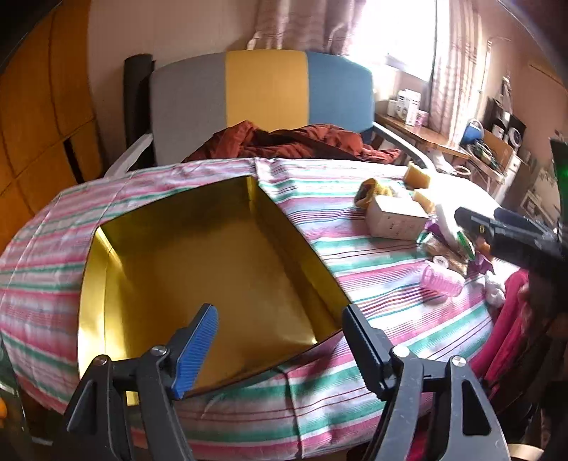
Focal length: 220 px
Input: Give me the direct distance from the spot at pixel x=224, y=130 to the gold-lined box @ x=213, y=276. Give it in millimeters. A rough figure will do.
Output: 533 mm
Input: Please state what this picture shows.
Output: The picture shows a large open container with a golden interior resting on a striped bed, with assorted small items to its right and black gripper parts at the edges of the view.
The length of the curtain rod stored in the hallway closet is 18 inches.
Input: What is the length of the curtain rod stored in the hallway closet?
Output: 18 inches
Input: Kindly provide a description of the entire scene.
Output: A bed with a striped, multicoloured cover stands in a bedroom, and its headboard has grey, yellow and blue sections. An empty open container with a golden interior lies on the bed, with a dark red cloth behind it and a cluster of small items, including a white box, to the right. Black mechanical parts extend into the foreground, and a bright window with curtains is visible in the background.
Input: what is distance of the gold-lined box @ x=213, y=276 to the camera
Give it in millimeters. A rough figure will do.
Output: 268 mm
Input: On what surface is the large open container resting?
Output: A bed with a striped cover
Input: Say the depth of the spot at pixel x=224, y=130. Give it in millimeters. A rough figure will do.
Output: 602 mm
